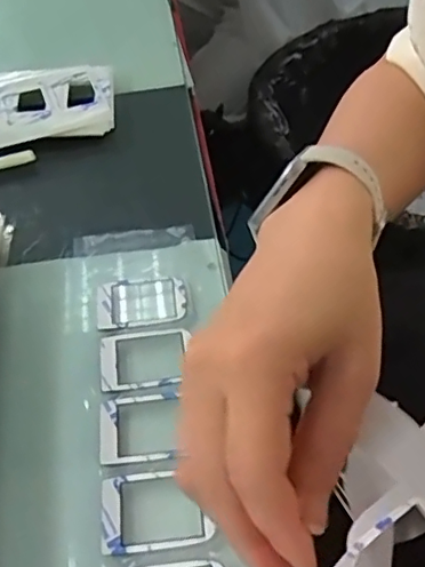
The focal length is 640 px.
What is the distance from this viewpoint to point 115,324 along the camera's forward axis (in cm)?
35.8

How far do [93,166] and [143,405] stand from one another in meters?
0.208

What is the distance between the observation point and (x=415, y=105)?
37.9 centimetres

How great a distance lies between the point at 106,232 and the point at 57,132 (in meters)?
0.105

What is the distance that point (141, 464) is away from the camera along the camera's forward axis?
30.2 centimetres

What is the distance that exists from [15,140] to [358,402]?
339 mm

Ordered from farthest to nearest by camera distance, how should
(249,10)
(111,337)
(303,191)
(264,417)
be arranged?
(249,10) → (111,337) → (303,191) → (264,417)

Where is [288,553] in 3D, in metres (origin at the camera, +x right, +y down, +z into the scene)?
(0.026, 0.093, 0.220)

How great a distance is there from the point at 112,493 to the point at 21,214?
0.210 metres

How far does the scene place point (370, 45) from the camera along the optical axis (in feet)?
3.409

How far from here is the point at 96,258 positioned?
15.69 inches

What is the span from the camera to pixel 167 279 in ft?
1.244

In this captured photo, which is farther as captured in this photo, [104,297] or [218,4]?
[218,4]

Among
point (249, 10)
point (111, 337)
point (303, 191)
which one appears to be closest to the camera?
point (303, 191)

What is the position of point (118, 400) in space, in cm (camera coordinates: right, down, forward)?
(-4.8, 5.9, 32.5)

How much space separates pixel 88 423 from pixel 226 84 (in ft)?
2.880

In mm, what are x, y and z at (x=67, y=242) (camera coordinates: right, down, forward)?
(-93, -26, 413)

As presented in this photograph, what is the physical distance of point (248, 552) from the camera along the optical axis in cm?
22.5

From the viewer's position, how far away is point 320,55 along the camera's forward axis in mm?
998

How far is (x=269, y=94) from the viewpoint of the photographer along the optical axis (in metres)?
0.907

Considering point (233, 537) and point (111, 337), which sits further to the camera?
point (111, 337)

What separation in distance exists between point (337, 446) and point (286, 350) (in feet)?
0.138

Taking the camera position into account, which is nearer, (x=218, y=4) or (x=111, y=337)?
(x=111, y=337)
